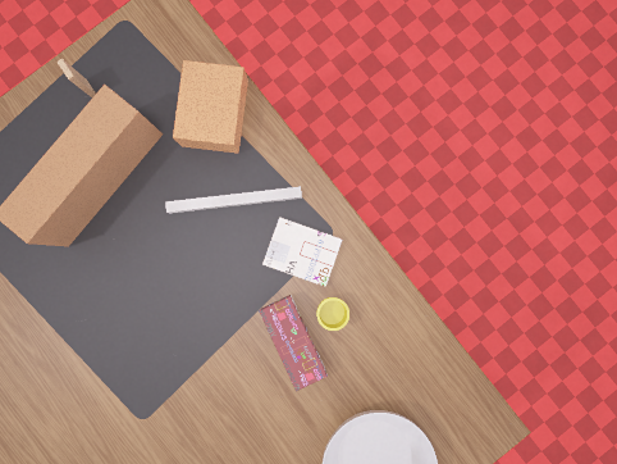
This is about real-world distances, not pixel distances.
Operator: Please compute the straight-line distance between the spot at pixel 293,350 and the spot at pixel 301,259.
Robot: 10 cm
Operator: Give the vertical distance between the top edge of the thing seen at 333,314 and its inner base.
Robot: 2 cm
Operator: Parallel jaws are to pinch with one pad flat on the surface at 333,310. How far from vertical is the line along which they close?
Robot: 1°
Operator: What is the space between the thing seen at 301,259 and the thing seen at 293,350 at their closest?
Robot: 2 cm
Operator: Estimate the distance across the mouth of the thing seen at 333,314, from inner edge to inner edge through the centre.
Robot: 3 cm
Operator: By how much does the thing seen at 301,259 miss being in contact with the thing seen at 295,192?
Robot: 2 cm
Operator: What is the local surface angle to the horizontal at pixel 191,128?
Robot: 0°
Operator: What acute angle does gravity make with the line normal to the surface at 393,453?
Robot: 0°
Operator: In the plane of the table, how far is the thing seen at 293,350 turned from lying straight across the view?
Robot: 65°
